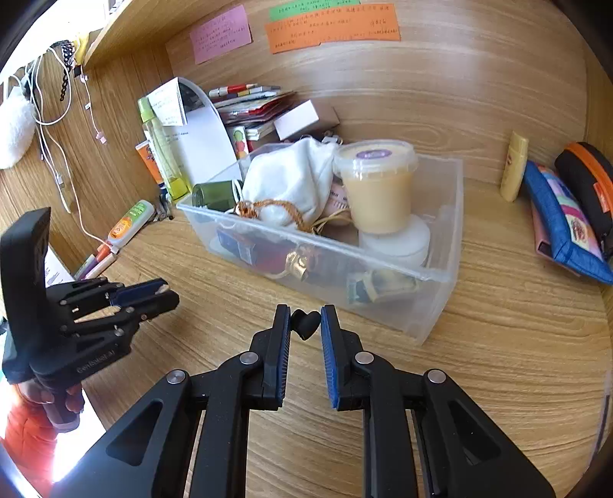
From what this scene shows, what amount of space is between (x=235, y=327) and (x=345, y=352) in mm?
136

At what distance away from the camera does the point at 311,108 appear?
0.28m

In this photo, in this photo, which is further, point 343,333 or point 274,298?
point 274,298

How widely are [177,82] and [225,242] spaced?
0.701ft

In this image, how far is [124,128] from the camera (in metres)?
0.32

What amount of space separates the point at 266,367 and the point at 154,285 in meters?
0.17

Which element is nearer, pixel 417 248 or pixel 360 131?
pixel 417 248

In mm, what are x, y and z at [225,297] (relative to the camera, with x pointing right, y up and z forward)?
(-75, -42, 219)

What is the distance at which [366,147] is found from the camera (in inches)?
7.25

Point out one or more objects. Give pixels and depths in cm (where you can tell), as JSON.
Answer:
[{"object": "white cloth pouch", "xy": [291, 179], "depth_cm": 18.8}, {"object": "clear plastic bin", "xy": [440, 306]}, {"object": "green jar", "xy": [215, 195], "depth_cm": 22.0}, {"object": "lidded beige cup", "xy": [377, 191], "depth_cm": 15.7}]

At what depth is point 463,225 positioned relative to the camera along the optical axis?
0.23m

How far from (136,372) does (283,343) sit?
19.0 centimetres

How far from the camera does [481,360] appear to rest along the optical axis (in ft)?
0.41

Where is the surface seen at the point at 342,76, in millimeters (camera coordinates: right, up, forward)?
(60, 268, 279)

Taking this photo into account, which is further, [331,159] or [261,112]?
[261,112]

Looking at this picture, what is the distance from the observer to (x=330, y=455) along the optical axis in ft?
0.35

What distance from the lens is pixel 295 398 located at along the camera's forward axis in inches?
5.59

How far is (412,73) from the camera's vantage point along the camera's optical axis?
0.23m
